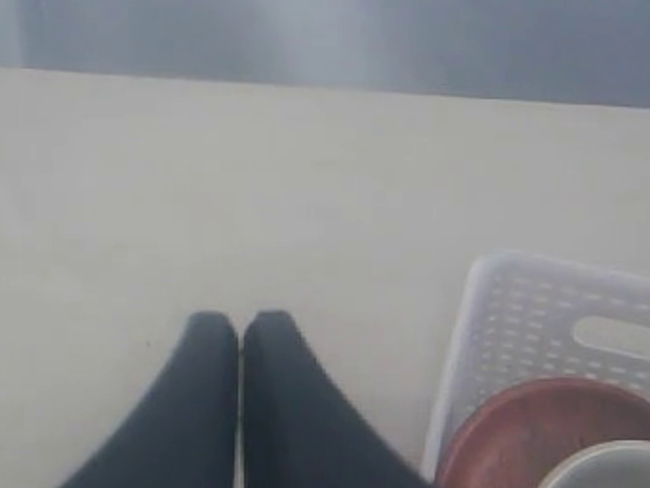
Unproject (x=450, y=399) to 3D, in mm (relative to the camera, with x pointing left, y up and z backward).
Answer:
(-47, -57, -366)

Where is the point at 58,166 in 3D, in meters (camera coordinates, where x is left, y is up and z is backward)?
(0.163, 0.047, -0.561)

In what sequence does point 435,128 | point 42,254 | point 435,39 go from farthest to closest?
point 435,39 > point 435,128 > point 42,254

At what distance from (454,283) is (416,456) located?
107 millimetres

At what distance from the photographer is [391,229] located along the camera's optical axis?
1.762 feet

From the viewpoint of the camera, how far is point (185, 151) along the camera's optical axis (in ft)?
1.889

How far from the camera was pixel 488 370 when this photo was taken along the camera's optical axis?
0.434 meters

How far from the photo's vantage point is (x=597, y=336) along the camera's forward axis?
0.417 metres

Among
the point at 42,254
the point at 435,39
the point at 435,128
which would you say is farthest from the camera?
the point at 435,39

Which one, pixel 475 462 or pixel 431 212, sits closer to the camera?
pixel 475 462

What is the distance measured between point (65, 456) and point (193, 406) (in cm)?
36.2

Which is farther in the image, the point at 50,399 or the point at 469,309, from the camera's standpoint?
the point at 50,399

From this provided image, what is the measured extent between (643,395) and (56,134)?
14.49 inches

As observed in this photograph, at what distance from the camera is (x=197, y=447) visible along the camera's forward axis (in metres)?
0.083

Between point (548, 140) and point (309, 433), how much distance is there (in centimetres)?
53.9

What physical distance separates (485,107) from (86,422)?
329 millimetres

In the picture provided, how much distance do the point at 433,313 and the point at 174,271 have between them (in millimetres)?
138

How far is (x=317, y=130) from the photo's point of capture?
596 mm

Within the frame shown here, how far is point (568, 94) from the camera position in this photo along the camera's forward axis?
36.24 inches

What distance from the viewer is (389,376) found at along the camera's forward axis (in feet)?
1.531

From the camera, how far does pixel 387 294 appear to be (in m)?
0.503

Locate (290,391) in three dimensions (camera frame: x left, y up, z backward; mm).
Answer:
(3, -15, -95)
